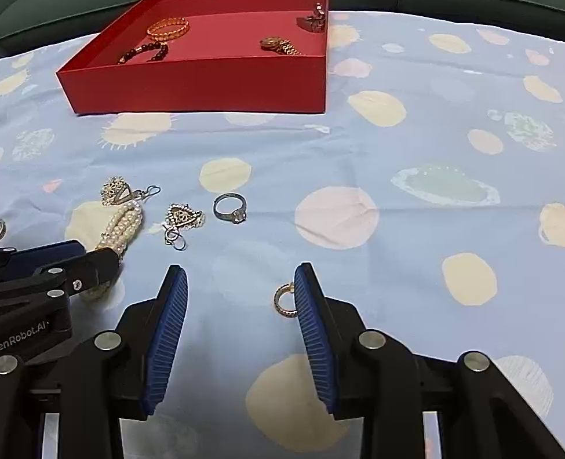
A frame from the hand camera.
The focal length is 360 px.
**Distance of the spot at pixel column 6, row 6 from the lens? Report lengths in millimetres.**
863 millimetres.

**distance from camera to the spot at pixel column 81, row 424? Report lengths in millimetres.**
50 millimetres.

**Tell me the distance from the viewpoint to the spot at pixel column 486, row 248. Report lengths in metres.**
0.182 metres.

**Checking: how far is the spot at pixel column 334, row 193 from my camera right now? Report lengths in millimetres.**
214 millimetres.

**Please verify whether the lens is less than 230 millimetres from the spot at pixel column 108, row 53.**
No.

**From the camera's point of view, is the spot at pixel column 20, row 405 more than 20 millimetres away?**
Yes.

